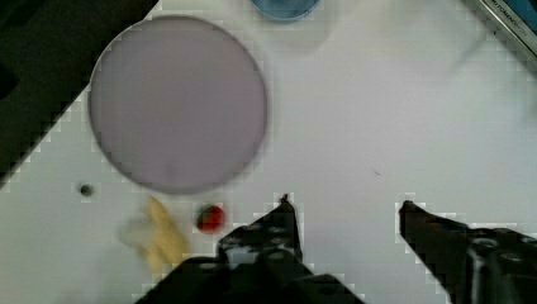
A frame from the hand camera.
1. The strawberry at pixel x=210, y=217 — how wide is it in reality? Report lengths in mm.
Close to 37 millimeters.
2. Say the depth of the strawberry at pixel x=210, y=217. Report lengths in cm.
Around 52.4 centimeters.
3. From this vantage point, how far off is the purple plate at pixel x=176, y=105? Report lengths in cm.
About 46.8 centimeters.
